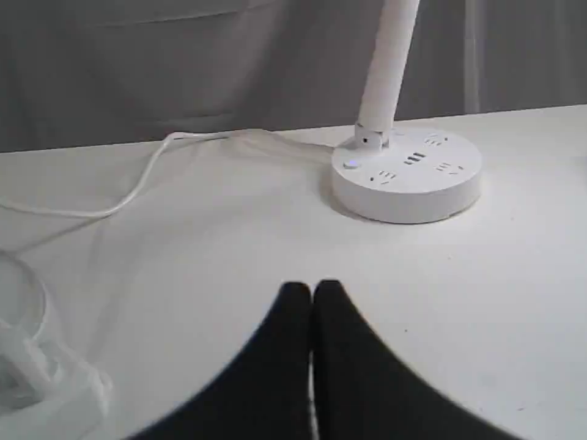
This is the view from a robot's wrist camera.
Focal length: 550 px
Q: camera to the surface at (218, 367) distance pls
A: approx. 37.0 centimetres
Q: camera to the surface at (66, 63) distance pls
A: approx. 128.0 centimetres
Q: camera to the plug near (18, 366) distance pls
A: approx. 32.0 centimetres
Q: camera to the surface at (556, 187) distance pls
A: approx. 51.4 centimetres
Q: camera to the surface at (56, 66) distance pls
A: approx. 128.1 centimetres
Q: camera to the surface at (319, 307) distance pls
A: approx. 10.3 centimetres
Q: What is the depth value of the surface at (104, 24)?
A: approx. 124.1 centimetres
Q: Estimate how far the plug near (18, 366) lies from the surface at (66, 63) in the physical scene.
A: approx. 112.2 centimetres
